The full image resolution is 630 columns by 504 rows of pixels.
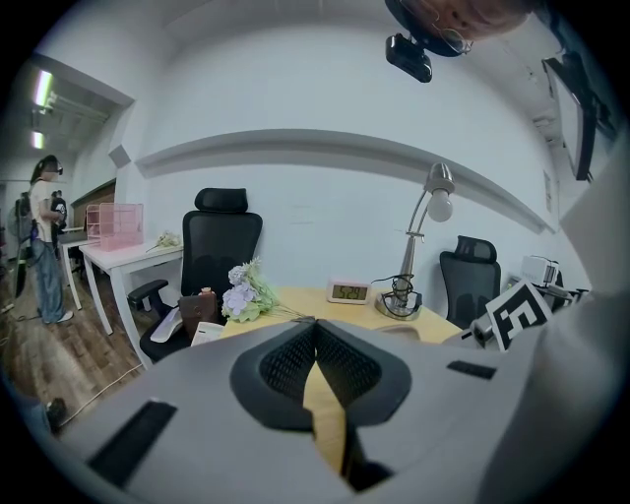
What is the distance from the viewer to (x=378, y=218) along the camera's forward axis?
2.774ft

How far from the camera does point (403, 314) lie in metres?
0.344

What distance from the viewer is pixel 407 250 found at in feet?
1.258

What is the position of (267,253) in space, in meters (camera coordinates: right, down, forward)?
(-0.301, 0.020, 0.916)

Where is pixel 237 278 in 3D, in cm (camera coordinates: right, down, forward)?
(-16.8, 6.1, 30.0)

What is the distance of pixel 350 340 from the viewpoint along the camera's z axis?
6.9 centimetres

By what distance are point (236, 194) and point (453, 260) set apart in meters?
1.388

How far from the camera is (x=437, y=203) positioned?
0.692 feet

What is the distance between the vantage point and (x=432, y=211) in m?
0.220

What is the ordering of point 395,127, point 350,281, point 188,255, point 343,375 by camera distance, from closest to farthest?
point 343,375
point 350,281
point 395,127
point 188,255

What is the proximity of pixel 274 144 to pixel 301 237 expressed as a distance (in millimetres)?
619

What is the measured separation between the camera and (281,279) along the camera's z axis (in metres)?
0.940

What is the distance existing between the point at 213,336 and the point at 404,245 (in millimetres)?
1099

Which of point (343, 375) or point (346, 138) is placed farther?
point (346, 138)

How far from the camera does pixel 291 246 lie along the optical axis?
2.957 feet

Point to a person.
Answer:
[44,236]

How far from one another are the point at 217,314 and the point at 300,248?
0.570 meters

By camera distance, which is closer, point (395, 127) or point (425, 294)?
point (395, 127)
